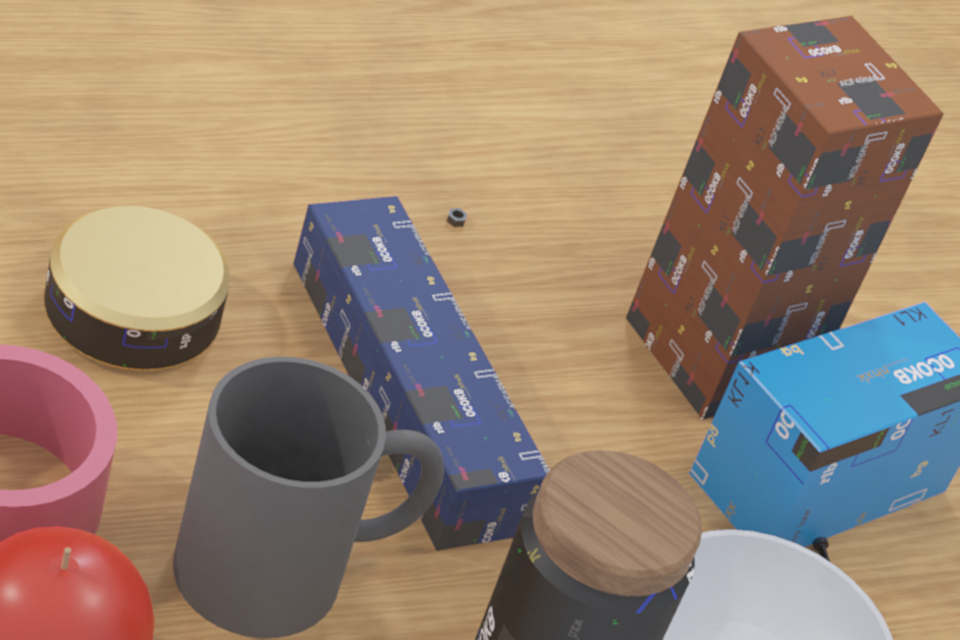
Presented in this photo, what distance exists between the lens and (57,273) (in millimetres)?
1051

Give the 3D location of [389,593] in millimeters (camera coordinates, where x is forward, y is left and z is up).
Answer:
(1002, 40, -121)

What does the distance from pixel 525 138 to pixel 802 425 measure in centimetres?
30.6

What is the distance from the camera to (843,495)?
1.069 metres

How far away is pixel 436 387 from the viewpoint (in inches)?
41.09

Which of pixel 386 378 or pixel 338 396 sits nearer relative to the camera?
pixel 338 396

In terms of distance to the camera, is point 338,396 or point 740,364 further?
point 740,364

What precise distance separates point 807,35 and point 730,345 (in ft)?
0.506

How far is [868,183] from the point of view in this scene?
1.055 metres

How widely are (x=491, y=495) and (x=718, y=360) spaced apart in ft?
0.530

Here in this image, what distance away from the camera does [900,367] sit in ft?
3.532

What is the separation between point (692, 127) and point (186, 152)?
306 millimetres

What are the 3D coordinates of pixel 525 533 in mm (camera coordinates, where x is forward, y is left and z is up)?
(882, -18, -83)

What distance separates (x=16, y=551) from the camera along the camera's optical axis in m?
0.881

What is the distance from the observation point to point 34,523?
935 millimetres

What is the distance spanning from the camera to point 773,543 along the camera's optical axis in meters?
1.035

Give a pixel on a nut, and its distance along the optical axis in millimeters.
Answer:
(458,219), 1194 millimeters
